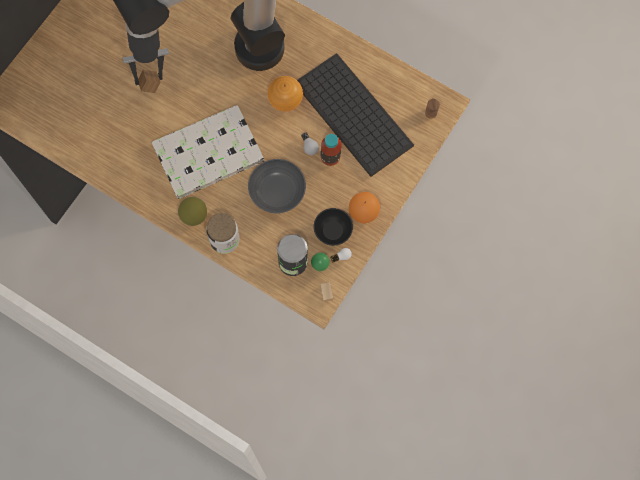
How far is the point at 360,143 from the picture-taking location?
7.907ft

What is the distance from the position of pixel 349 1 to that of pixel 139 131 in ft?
4.385

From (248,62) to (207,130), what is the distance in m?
0.196

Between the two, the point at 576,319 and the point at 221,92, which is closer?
the point at 221,92

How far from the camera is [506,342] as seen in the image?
10.425 feet

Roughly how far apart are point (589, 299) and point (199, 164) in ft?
4.764

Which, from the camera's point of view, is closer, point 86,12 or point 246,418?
point 86,12

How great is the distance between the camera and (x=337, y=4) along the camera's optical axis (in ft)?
11.534

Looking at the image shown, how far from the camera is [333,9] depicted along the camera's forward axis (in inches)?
138.18

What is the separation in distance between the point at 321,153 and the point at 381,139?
5.96 inches

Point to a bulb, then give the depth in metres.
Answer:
(309,144), 2.387 metres

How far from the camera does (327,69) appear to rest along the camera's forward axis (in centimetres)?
246.9

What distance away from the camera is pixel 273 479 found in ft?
9.998

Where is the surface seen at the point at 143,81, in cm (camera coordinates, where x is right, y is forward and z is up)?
(-40.3, 233.4, 36.2)

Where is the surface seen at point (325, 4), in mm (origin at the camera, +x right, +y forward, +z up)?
(19, 3515, 811)

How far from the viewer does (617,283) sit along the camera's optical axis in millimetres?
3238

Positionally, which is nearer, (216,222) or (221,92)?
(216,222)

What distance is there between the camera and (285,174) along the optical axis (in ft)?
7.858

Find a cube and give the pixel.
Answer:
(149,81)
